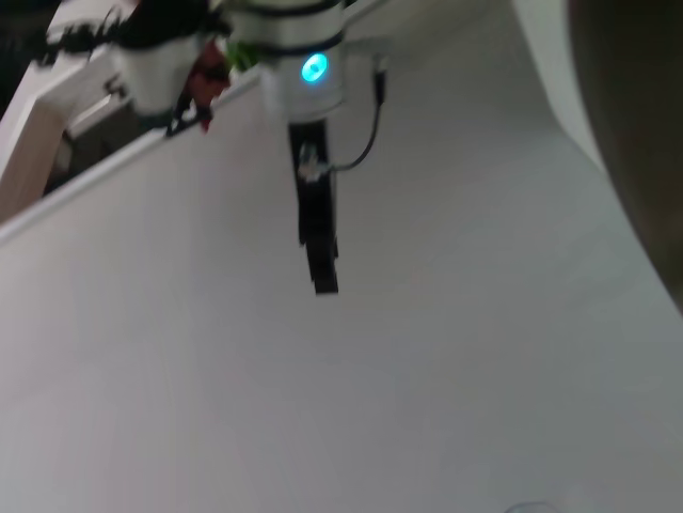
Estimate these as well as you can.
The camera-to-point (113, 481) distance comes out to 0.491 metres.
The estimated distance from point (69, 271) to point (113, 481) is 0.205 metres.
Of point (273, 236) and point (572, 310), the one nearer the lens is point (572, 310).
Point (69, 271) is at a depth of 0.600 metres.
